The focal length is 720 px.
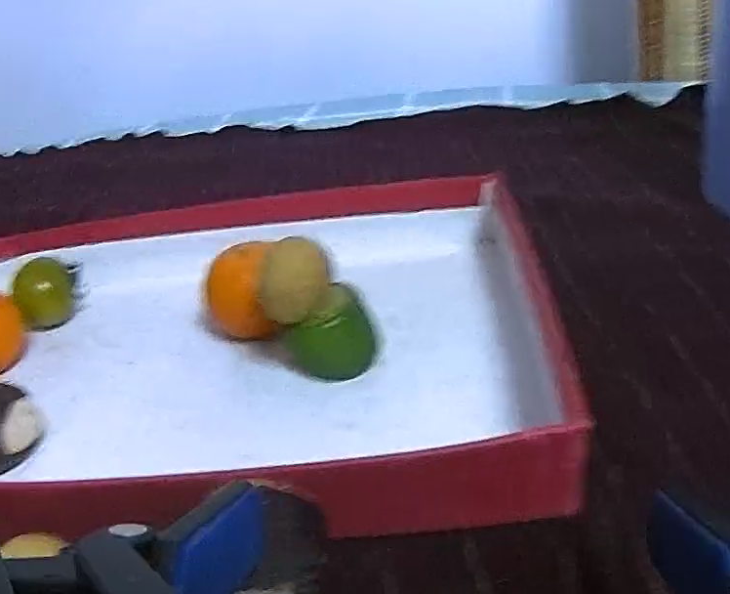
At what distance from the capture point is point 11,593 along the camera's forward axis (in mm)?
73

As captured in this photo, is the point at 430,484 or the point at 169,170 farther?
the point at 169,170

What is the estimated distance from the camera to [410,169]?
1.535 ft

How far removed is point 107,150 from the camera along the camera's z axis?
633 mm

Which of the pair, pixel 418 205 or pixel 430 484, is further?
pixel 418 205

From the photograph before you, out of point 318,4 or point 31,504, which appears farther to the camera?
point 318,4

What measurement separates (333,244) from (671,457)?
0.197 metres

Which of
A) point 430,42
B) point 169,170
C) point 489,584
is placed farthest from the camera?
point 430,42

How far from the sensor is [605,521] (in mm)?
187

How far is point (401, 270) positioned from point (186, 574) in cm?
24.6

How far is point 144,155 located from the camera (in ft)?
1.948

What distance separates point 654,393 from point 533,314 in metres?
0.050

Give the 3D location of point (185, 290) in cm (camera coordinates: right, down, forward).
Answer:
(-8.7, -0.3, 34.7)

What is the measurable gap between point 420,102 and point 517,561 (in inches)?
20.74

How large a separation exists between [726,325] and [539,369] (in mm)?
86

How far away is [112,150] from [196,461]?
47.1cm

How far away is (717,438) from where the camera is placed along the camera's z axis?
0.678 feet

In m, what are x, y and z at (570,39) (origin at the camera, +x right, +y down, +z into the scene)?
(0.242, -0.314, 0.819)

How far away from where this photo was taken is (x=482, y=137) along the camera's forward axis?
1.670ft

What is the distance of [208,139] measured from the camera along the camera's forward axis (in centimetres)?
60.1

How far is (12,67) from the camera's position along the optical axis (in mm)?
1034

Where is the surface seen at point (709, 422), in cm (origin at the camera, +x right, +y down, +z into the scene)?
(11.1, 4.1, 21.4)

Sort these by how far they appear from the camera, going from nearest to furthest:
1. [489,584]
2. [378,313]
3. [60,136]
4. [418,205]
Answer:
[489,584] → [378,313] → [418,205] → [60,136]
